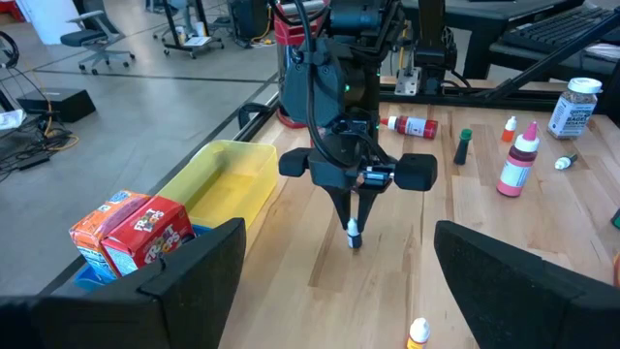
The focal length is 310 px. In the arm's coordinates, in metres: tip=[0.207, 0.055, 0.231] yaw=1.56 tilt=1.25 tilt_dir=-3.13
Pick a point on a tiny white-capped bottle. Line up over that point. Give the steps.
Tiny white-capped bottle: at (354, 236)
Going straight down, the gripper lands: below the image
Gap right in the image ~ 0.022 m
Gap up in the image ~ 0.176 m
Image right, in the arm's axes = (cos(yaw), sin(yaw)) = (cos(1.56), sin(1.56)) = (0.011, 1.000)
Image up, in the arm's axes = (-sin(yaw), cos(yaw)) = (-1.000, 0.011)
Move = gap right * image right + gap up * image up = 0.022 * (0.011, 1.000) + 0.176 * (-1.000, 0.011) = (-0.176, 0.024) m
New position = tip + move = (0.207, 0.055) + (-0.176, 0.024) = (0.031, 0.079) m
Length of the move = sqrt((-0.176)**2 + 0.024**2) = 0.178 m
Lined up to begin with (within 0.02 m)? 0.178 >= 0.02, so no
